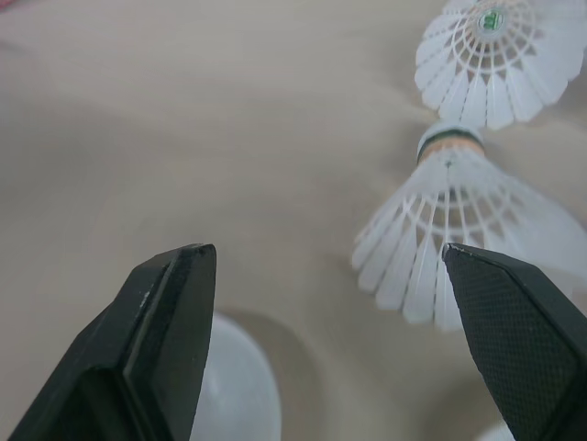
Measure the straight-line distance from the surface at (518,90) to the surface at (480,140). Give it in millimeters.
It's about 35 mm.
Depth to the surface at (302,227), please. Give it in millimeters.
I'd estimate 149 mm.
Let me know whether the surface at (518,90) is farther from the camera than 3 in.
Yes
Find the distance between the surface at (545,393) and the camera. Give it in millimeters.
The camera is 61 mm from the surface at (545,393).
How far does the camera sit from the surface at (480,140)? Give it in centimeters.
The surface at (480,140) sits about 15.8 cm away.
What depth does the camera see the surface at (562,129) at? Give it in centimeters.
That's 16.3 cm.
